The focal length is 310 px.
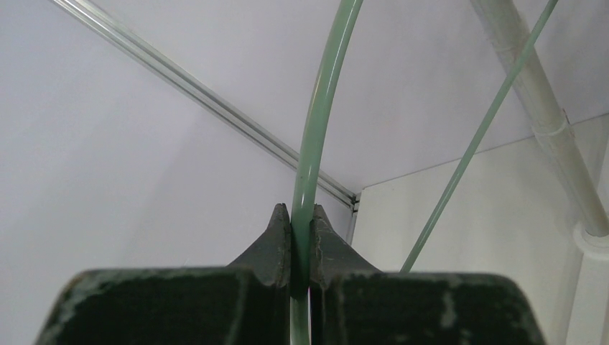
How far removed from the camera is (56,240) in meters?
0.46

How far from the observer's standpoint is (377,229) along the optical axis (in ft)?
2.36

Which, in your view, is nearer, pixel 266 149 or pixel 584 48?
pixel 584 48

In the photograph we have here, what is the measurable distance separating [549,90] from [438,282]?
28.2 cm

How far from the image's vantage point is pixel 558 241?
0.44 m

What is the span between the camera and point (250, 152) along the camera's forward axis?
0.72 m

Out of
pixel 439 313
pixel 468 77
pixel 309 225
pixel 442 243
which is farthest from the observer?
pixel 442 243

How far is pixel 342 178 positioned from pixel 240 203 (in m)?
0.29

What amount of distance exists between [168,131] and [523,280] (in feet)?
2.15

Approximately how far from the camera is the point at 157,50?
61.0 cm

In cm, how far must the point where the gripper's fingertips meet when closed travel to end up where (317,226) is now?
4.0

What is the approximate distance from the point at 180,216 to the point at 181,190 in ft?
0.17

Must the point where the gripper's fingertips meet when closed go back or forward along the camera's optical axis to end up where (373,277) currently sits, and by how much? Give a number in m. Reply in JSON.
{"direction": "back", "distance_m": 0.116}

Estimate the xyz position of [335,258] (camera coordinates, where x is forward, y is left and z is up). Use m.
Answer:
(0.082, -0.008, -0.023)

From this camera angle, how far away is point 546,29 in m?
0.40

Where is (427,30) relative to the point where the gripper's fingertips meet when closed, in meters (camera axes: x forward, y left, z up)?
(0.294, -0.177, 0.224)

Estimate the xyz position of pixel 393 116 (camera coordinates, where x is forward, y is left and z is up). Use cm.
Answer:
(59.3, -16.9, 11.1)

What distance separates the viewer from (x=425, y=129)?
601mm

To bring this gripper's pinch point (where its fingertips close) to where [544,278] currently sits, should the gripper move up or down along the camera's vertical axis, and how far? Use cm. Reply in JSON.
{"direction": "down", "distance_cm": 12.8}

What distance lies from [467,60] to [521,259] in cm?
31.0

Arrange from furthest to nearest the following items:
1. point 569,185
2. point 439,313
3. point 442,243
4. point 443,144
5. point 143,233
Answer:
point 443,144 > point 442,243 > point 143,233 > point 569,185 > point 439,313

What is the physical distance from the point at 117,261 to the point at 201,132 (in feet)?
0.95

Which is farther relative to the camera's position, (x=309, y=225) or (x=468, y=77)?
(x=468, y=77)

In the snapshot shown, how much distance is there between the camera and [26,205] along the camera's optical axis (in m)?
0.45

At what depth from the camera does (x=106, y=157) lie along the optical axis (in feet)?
1.73

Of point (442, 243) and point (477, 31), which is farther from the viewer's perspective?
point (442, 243)

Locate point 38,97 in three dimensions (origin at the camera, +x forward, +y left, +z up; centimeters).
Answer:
(49.0, 42.9, 12.2)
